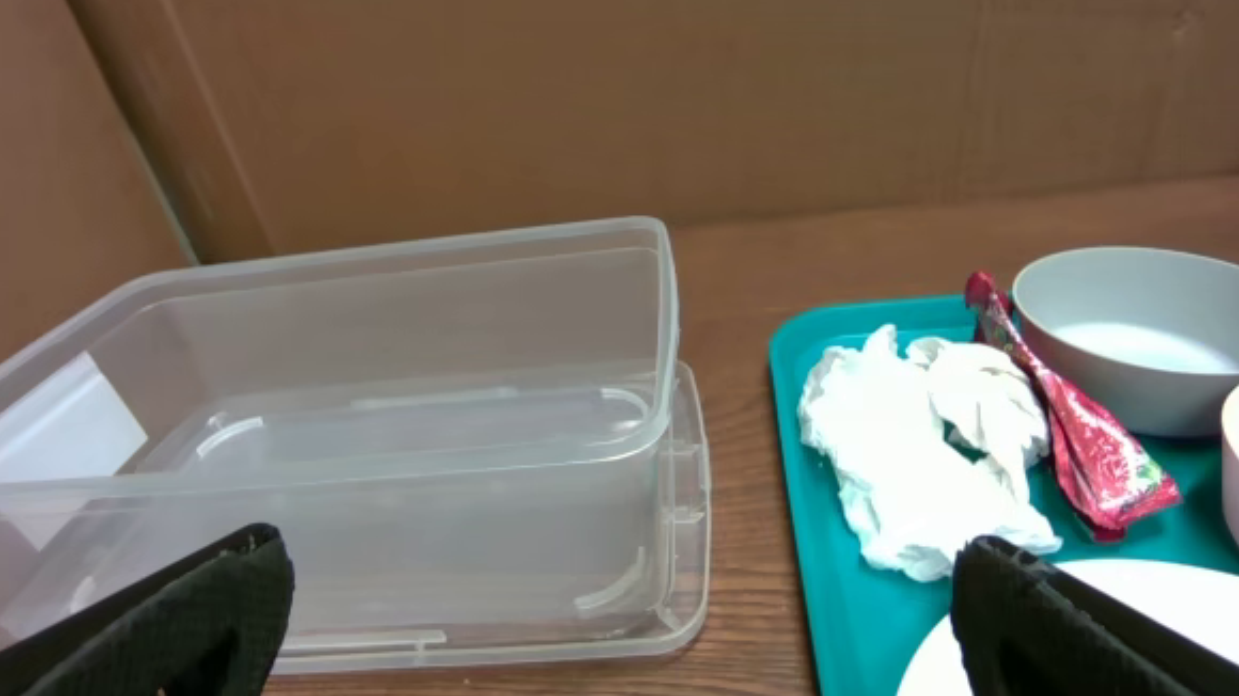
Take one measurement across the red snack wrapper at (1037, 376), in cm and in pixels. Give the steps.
Real size ≈ 13.0 cm
Opposite edges: (968, 281), (1140, 517)
Apparent size = √((1140 − 968)² + (517 − 281)²) = 292 px
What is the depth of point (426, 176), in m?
0.622
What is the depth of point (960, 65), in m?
0.528
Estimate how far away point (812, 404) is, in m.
0.328
